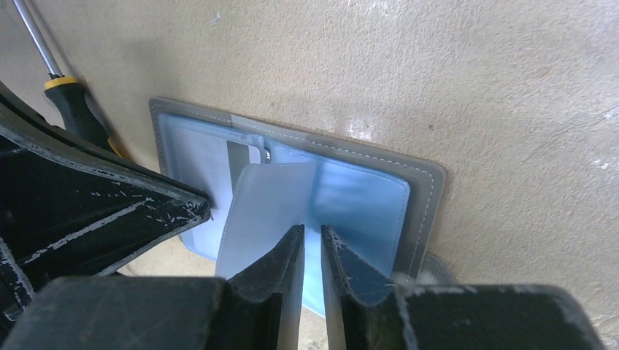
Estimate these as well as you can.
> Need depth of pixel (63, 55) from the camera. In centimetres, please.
Estimated at 20.4 centimetres.
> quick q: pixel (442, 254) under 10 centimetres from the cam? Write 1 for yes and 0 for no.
0
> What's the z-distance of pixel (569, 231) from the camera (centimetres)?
Pixel (569, 231) sits about 10.5 centimetres away.
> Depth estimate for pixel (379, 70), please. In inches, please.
Looks like 4.4 inches.
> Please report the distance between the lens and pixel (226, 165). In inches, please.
Approximately 6.5 inches.
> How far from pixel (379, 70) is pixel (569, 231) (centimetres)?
Estimated: 8.5 centimetres.
